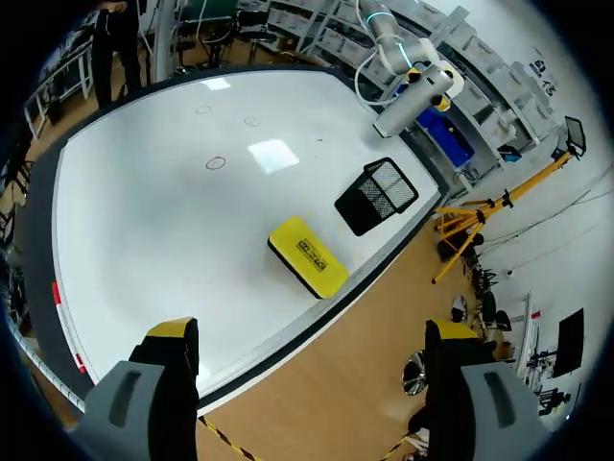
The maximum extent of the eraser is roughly 11 cm.
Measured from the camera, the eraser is 25 cm away.
